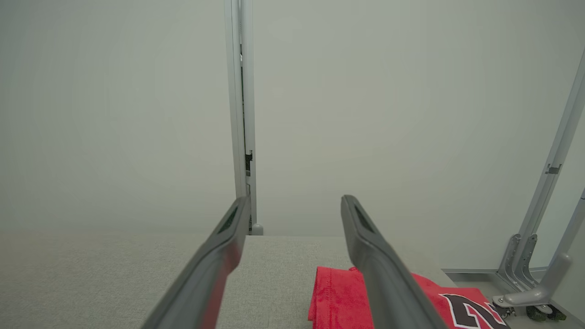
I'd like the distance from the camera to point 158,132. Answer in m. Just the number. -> 0.655
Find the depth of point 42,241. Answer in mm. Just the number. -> 430
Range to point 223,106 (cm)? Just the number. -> 64.2
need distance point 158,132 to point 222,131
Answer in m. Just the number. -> 0.188
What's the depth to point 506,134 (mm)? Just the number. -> 643
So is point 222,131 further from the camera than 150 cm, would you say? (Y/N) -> N
